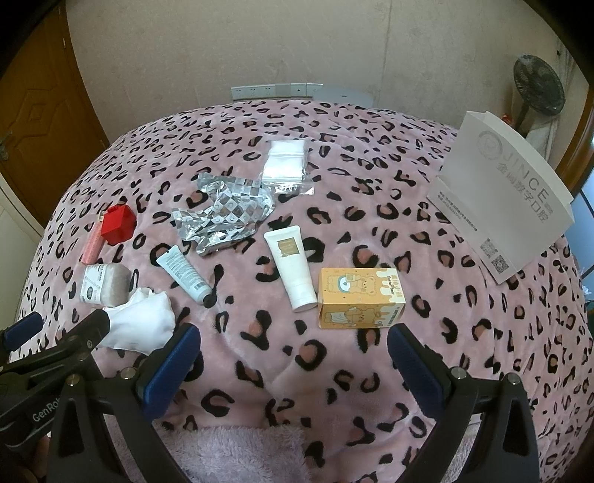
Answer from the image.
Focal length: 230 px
<question>How far off is the surface at (372, 242) from whoever took this picture?
A: 62.0 cm
B: 28.7 cm
C: 13.3 cm
D: 133.8 cm</question>
<answer>B: 28.7 cm</answer>
<question>What distance separates the surface at (389, 140) from the camera?
A: 200.1 cm
B: 93.9 cm
C: 44.0 cm
D: 20.7 cm</question>
<answer>C: 44.0 cm</answer>
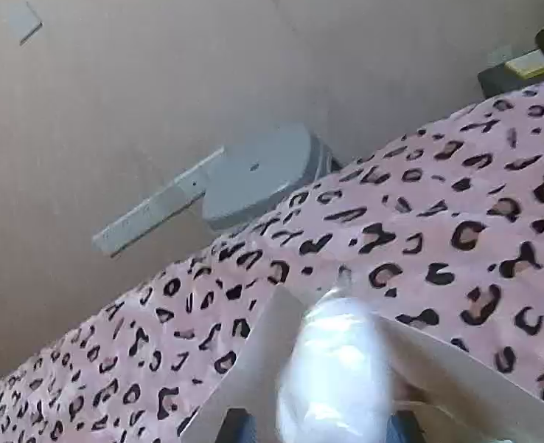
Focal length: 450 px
<question>How far off is the surface at (475, 352) from whoever took this picture?
A: 45.9 cm
B: 67.8 cm
C: 21.0 cm
D: 31.0 cm</question>
<answer>D: 31.0 cm</answer>
<question>What distance separates the surface at (382, 172) from the camera?
A: 55.6 cm
B: 98.3 cm</question>
<answer>A: 55.6 cm</answer>
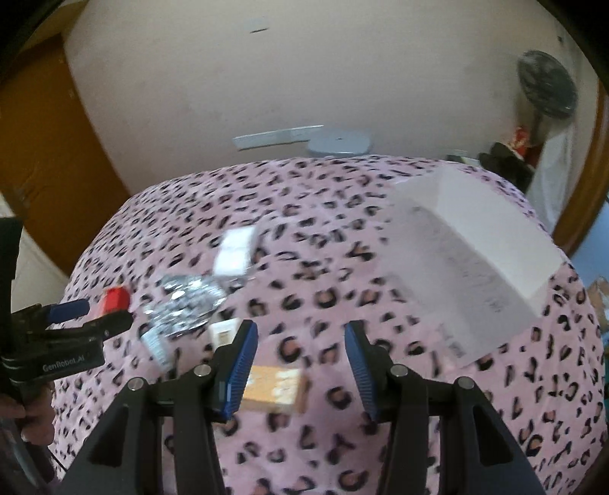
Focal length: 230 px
<question>How far off is the surface at (426, 366) from whoever took this picture?
A: 25.1 cm
B: 88.7 cm
C: 47.2 cm
D: 166.5 cm</question>
<answer>A: 25.1 cm</answer>
<question>What distance separates the surface at (160, 90) from the camera?
A: 91.2 cm
B: 209.1 cm
C: 138.1 cm</question>
<answer>A: 91.2 cm</answer>
